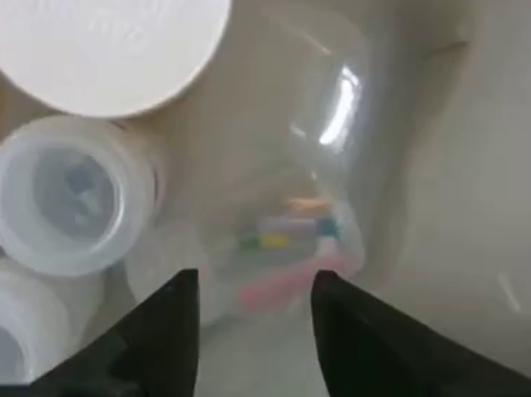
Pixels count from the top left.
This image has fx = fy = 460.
L/R offset to the bottle at 276,220 from the tips?
Answer: Right: 1 cm
How much more must the gripper move forward for its fingers to be level with the bottle at 276,220?
1. 5 cm
2. 2 cm
3. 3 cm
Answer: 1. 5 cm
which direction should the robot hand go, and how much, to face the larger white cap at 95,21 straight on
1. right: 3 cm, then down: 6 cm
2. left: 3 cm, then down: 6 cm
3. left: 3 cm, then up: 6 cm
4. right: 3 cm, then up: 6 cm
Answer: 3. left: 3 cm, then up: 6 cm
